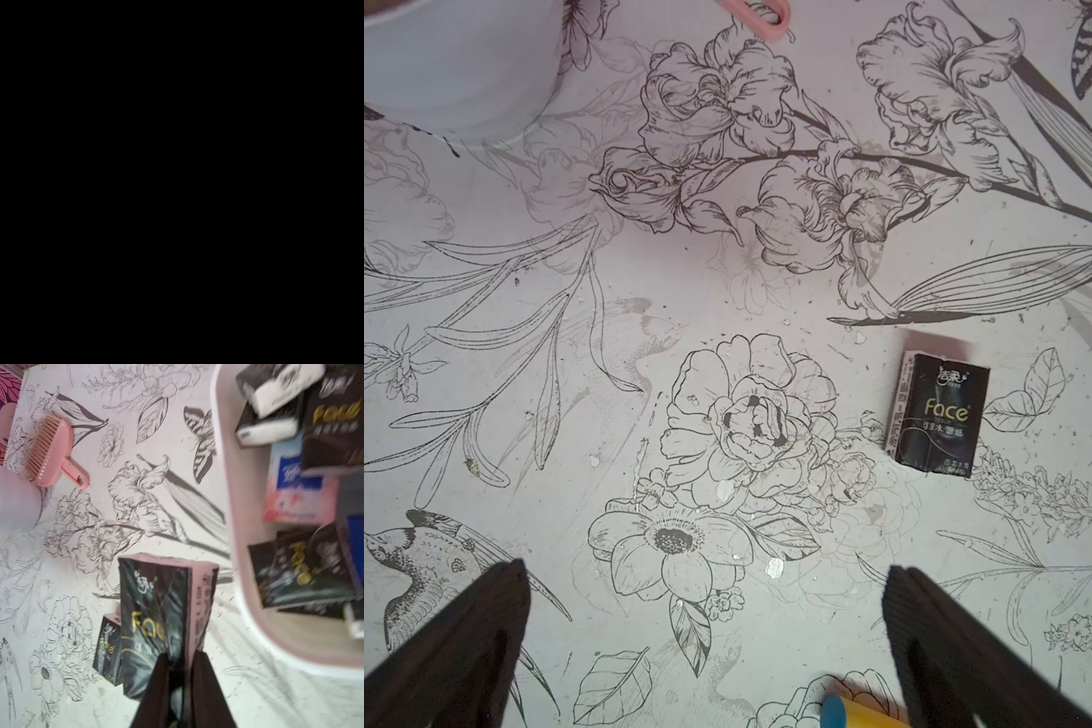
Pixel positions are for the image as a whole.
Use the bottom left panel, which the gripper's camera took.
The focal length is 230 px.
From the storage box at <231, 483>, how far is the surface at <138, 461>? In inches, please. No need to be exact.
about 7 in
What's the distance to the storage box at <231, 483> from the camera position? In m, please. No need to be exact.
about 0.18 m
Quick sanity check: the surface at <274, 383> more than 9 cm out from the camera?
yep
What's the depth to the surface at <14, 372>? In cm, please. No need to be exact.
about 56 cm
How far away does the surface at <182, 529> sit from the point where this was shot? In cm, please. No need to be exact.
about 27 cm
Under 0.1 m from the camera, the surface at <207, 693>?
yep
